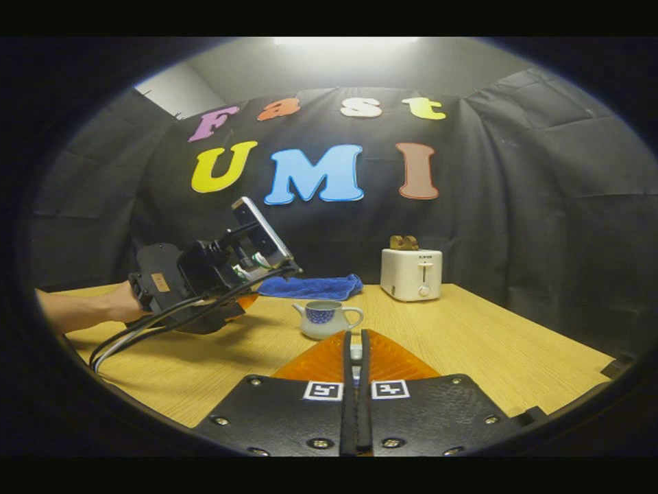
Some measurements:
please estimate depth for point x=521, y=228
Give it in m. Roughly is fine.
It's about 0.47 m away.
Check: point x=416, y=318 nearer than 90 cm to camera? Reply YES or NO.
YES
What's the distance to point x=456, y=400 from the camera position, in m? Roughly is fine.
Roughly 0.05 m.
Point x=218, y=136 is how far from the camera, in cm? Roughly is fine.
Estimated at 86 cm.
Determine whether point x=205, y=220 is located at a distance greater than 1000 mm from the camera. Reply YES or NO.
NO
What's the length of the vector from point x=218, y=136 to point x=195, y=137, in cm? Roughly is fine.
Best guess: 21 cm.
